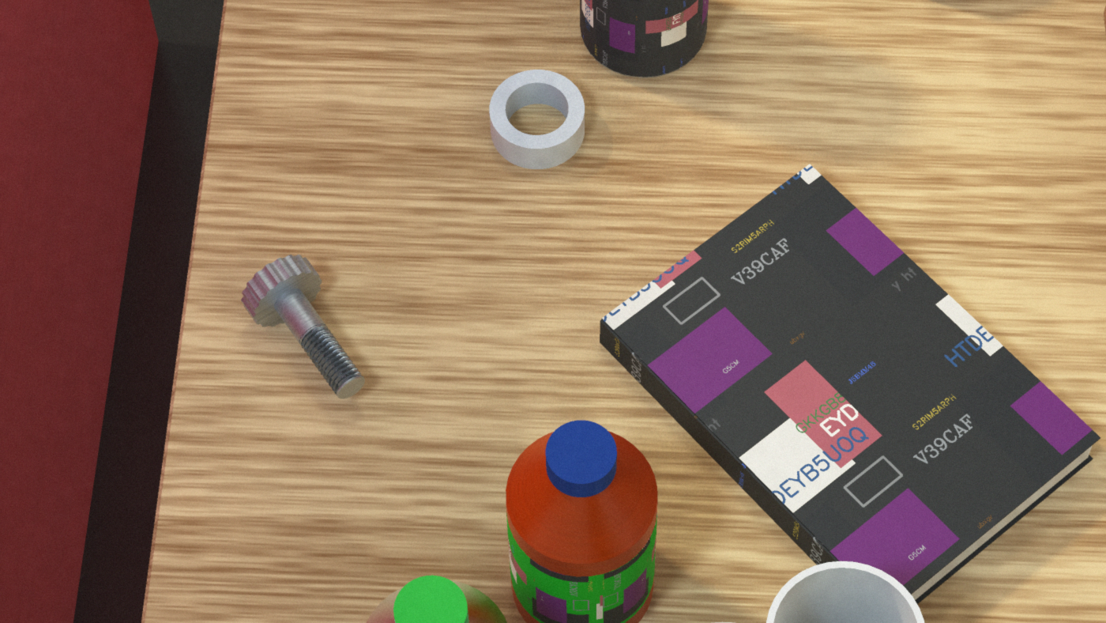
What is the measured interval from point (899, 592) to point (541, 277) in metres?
0.280

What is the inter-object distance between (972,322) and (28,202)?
74.0 centimetres

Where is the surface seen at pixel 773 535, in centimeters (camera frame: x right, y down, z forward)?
(10.3, 10.5, 124.0)

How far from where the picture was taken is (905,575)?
3.950ft

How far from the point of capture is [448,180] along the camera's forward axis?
4.396 feet

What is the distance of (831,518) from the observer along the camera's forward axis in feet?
3.998

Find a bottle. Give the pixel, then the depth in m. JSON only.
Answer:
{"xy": [581, 527], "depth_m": 1.125}

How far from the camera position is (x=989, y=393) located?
1.250 meters

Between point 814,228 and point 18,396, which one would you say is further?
point 18,396

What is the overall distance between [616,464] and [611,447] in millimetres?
10

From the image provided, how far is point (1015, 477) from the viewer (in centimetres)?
122.8

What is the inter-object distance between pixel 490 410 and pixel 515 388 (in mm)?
17

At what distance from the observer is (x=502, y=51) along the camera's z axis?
1.379m

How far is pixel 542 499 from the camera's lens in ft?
3.702

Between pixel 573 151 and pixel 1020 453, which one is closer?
pixel 1020 453

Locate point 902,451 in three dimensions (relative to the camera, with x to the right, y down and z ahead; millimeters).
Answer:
(163, 65, 1235)

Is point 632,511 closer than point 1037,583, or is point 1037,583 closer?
point 632,511

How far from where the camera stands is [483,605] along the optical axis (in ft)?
3.639
